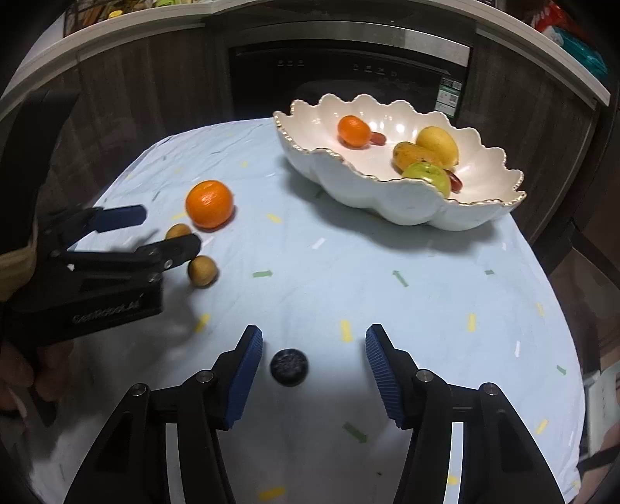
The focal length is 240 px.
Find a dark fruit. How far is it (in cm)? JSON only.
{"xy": [289, 366], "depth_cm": 12.0}
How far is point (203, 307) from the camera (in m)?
0.152
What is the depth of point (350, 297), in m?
0.160
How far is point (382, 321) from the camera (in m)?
0.149
